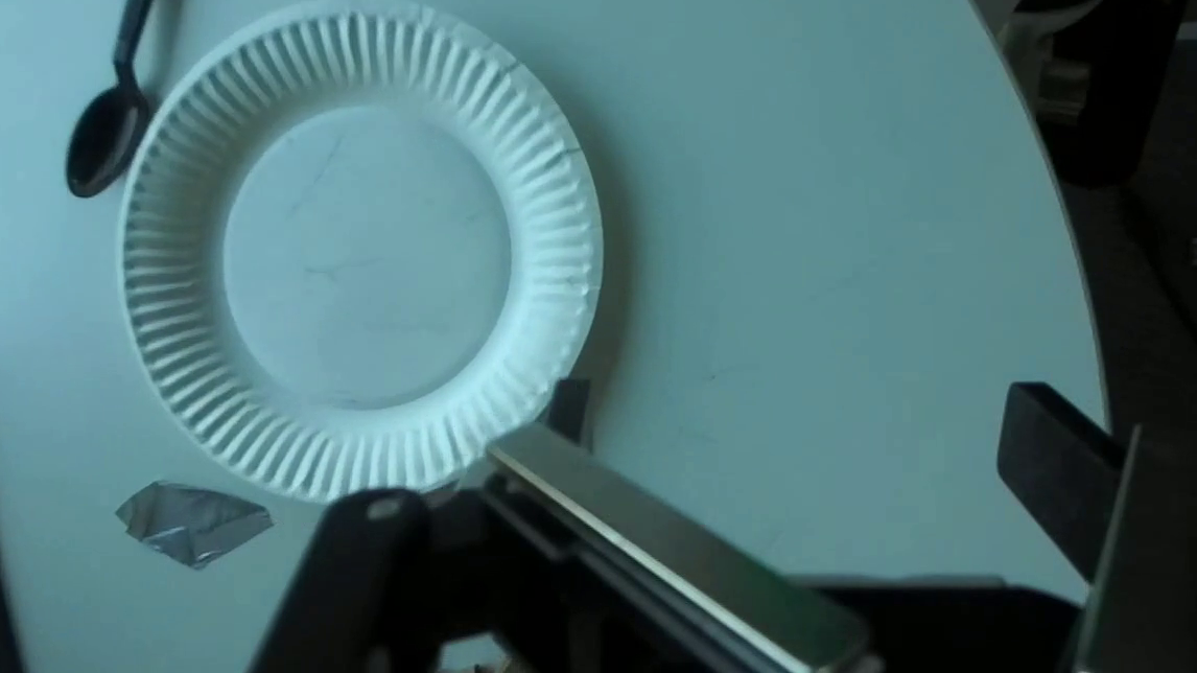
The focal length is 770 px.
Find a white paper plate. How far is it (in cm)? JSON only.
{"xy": [361, 242], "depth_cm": 35.6}
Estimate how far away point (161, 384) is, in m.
0.354
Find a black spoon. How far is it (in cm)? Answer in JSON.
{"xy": [115, 117], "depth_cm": 36.6}
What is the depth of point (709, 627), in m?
0.077
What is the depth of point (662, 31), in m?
0.342
